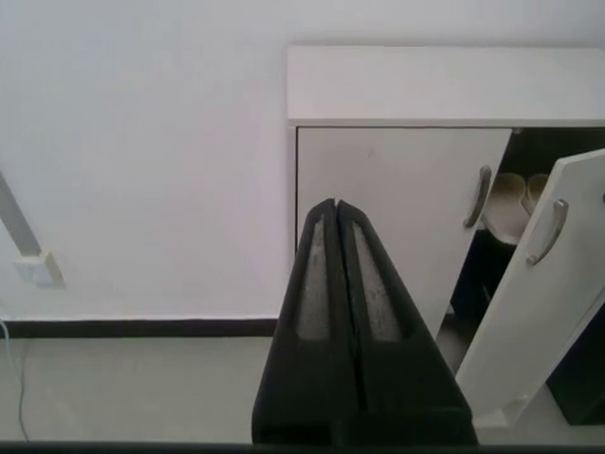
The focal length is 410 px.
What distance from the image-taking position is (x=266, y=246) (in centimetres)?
92.3

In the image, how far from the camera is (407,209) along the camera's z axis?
1.712ft

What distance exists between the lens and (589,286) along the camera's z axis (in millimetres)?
608

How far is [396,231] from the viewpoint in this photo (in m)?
0.54

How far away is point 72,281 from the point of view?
3.180 feet

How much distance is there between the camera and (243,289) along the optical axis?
1.01m

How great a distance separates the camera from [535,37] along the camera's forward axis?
66.3 cm

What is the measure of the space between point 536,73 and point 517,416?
736mm

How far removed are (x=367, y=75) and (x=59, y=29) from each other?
473 millimetres

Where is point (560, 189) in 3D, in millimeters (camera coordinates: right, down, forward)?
(267, -38, 427)

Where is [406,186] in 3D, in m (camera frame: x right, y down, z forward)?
(0.124, -0.049, 0.496)

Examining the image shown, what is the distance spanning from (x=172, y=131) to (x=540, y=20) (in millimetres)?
632

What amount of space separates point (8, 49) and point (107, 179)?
25.5 centimetres

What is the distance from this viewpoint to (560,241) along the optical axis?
491 millimetres

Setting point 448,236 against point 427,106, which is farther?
point 448,236

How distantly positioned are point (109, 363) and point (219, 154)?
65.8 centimetres

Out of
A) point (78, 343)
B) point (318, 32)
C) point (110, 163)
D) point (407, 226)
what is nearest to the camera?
point (407, 226)

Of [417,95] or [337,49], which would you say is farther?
[337,49]

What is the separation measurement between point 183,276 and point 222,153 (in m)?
0.35

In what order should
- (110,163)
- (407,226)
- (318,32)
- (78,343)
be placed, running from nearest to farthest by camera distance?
1. (407,226)
2. (318,32)
3. (110,163)
4. (78,343)

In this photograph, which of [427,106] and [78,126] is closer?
[427,106]

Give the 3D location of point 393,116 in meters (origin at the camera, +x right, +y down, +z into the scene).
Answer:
(0.096, -0.117, 0.438)

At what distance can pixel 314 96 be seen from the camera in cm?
47.5
